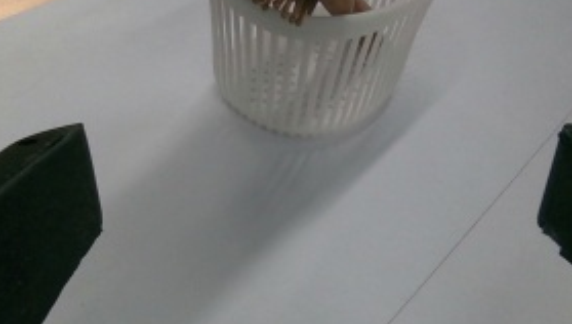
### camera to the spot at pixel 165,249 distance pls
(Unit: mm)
218 mm

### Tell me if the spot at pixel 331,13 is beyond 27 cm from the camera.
no

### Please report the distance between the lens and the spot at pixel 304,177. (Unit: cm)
25.1 cm

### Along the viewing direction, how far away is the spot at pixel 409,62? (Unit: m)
0.315 m

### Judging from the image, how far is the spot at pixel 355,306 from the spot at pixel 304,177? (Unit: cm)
7.6 cm

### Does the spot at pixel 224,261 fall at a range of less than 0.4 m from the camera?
yes

